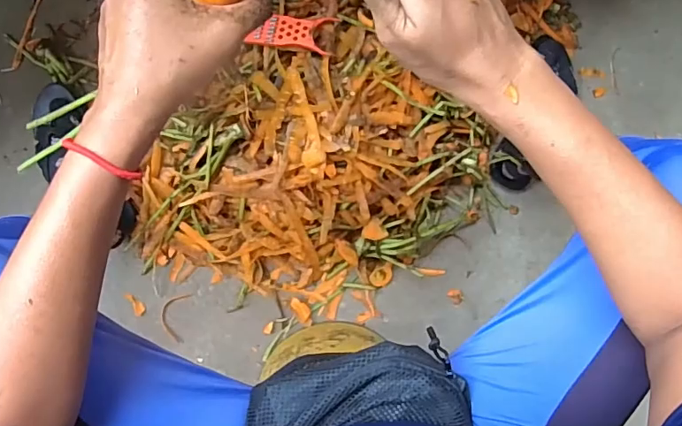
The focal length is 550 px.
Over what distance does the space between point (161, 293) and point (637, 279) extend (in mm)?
694

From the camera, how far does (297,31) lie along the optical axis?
0.683m

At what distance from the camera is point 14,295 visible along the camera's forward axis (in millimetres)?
258

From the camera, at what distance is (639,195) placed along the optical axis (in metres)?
0.290

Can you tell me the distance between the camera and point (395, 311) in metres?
0.851

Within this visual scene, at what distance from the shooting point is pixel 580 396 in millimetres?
388

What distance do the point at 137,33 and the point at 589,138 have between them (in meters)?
0.260

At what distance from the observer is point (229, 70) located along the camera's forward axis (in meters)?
0.716

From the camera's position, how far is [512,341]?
0.450 meters

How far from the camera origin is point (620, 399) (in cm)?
39.5

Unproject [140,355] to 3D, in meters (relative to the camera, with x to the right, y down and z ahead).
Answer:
(-0.155, 0.109, 0.392)

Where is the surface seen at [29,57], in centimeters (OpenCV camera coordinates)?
(-47.8, -25.9, 72.8)

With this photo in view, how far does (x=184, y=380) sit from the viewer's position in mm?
418

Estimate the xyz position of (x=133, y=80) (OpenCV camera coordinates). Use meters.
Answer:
(-0.110, -0.074, 0.274)
